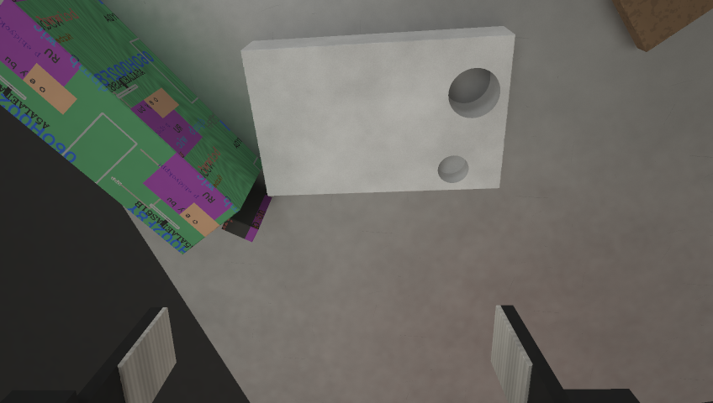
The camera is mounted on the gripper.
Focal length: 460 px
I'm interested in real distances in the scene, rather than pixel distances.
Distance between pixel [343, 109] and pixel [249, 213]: 13 centimetres
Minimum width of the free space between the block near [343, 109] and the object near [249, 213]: 2 centimetres
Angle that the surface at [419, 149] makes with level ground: 0°
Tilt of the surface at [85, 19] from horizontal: 90°
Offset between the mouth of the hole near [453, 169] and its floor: 2 centimetres
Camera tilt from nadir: 30°
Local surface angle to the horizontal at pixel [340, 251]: 0°
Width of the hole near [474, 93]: 4 centimetres
